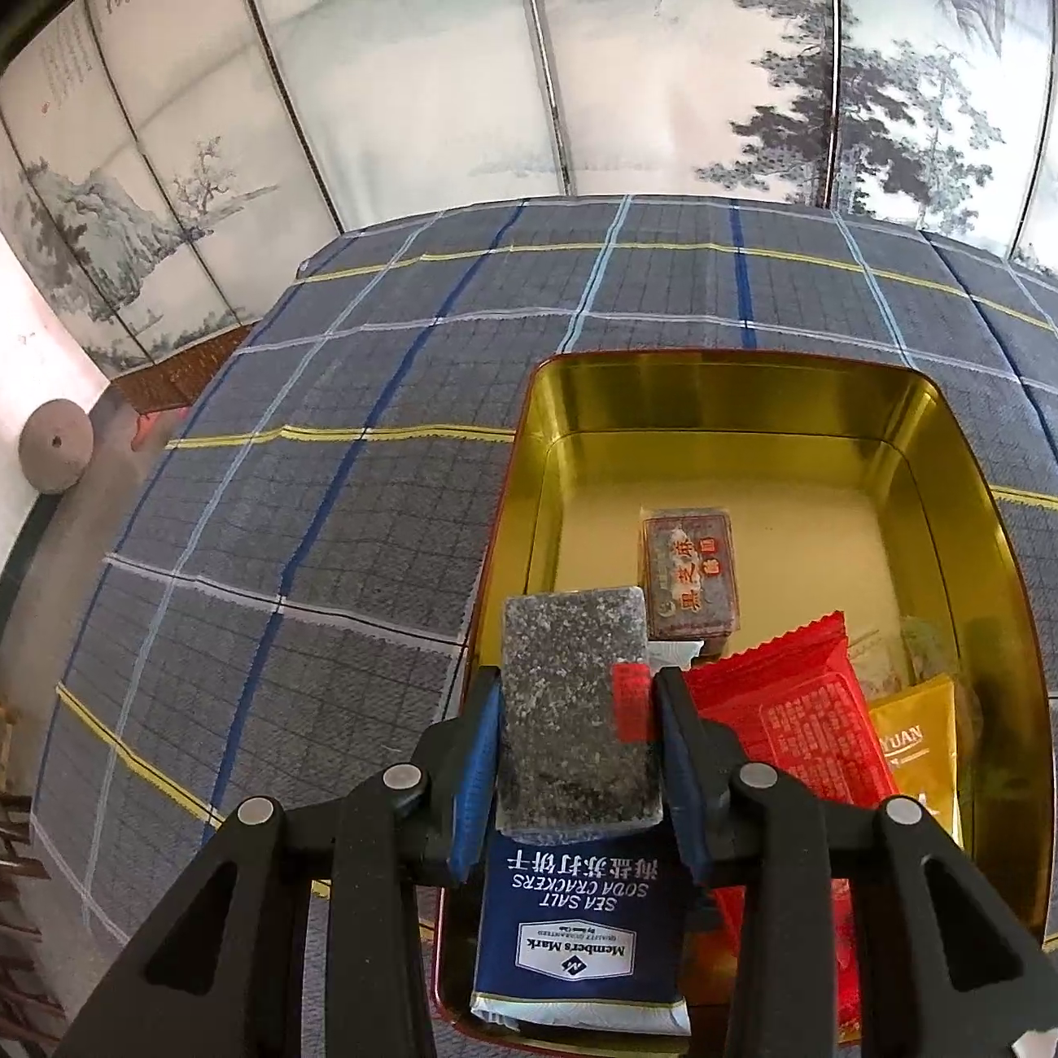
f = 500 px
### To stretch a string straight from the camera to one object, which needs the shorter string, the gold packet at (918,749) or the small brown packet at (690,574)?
the gold packet

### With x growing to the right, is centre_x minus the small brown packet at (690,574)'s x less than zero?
yes

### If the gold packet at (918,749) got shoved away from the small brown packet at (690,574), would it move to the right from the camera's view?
yes

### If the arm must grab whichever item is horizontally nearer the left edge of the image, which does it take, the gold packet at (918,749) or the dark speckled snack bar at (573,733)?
the dark speckled snack bar

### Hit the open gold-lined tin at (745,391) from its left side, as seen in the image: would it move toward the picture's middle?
no

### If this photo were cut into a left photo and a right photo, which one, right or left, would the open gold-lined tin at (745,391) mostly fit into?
right

